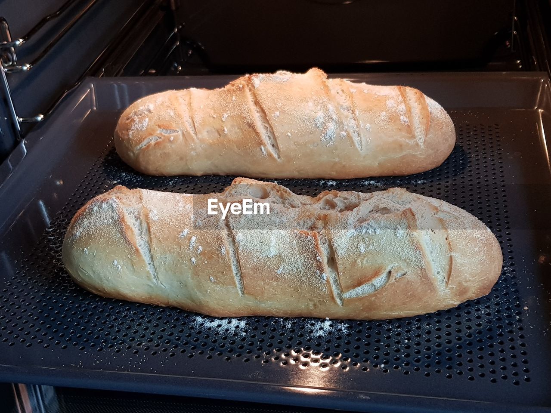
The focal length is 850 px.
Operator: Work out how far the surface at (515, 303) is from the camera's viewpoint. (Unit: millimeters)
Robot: 630mm
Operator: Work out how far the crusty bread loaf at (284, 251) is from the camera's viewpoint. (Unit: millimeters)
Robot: 627mm
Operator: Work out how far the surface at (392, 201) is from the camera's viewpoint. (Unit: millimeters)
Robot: 661mm
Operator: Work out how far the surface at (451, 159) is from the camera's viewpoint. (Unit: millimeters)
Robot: 773mm
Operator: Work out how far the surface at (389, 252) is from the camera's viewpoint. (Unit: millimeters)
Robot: 618mm
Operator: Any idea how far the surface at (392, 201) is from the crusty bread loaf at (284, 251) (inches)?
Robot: 3.9in
